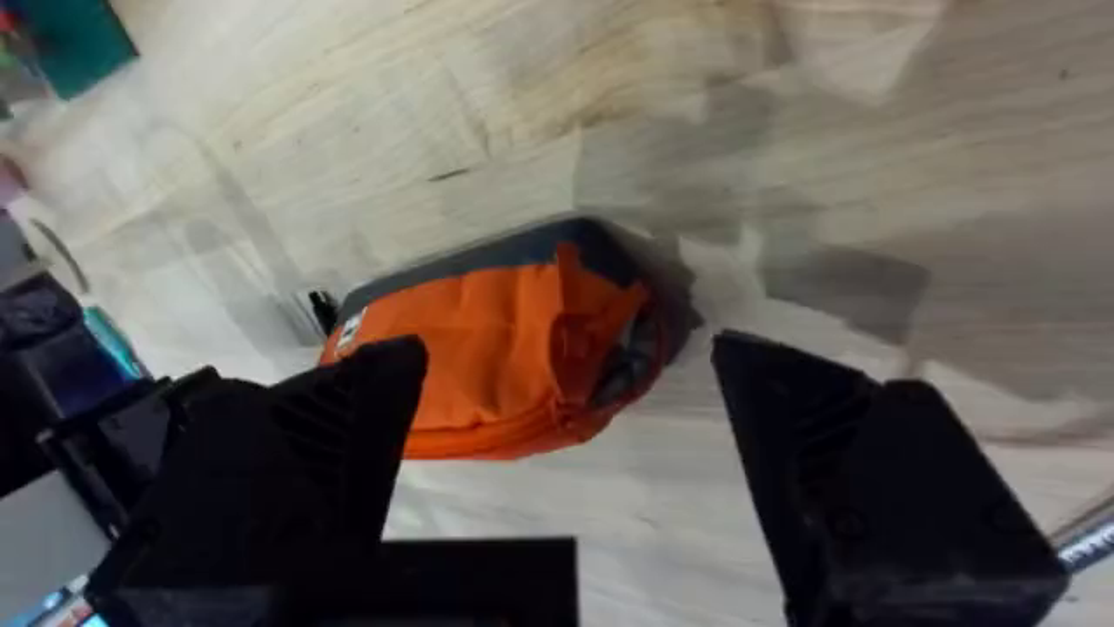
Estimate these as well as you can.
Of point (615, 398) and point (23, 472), point (615, 398) is lower.
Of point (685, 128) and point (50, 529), point (50, 529) is higher.
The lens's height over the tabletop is 189 millimeters.
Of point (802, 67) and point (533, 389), point (802, 67) is lower.
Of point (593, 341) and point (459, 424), point (593, 341) is lower.
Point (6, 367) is 145 millimeters above the tabletop.
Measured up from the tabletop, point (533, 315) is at 51 millimeters.
